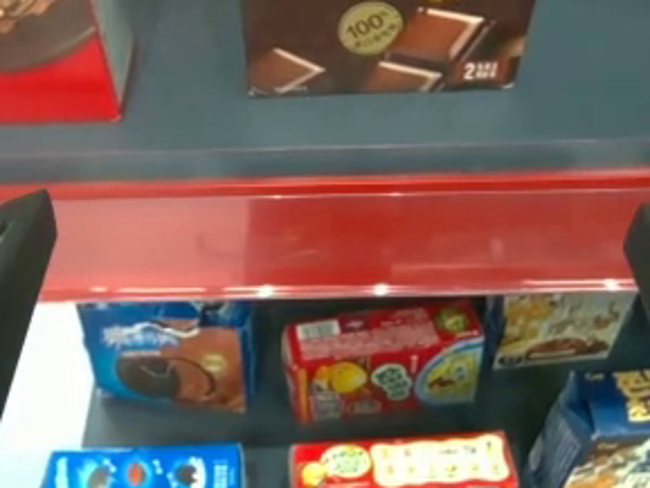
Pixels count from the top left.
Q: From where the camera is, is pixel column 160, row 205 the more distant one compared to pixel column 262, row 349?
A: No
Q: Please identify which of pixel column 304, row 190 and pixel column 131, row 468 is nearest the camera.
A: Pixel column 304, row 190
Q: Of the two, pixel column 304, row 457 and pixel column 102, row 201, which is closest to the camera?
A: Pixel column 102, row 201
Q: I'd like the distance from the camera to pixel column 230, row 259. A rough figure will do.
A: Around 23 centimetres
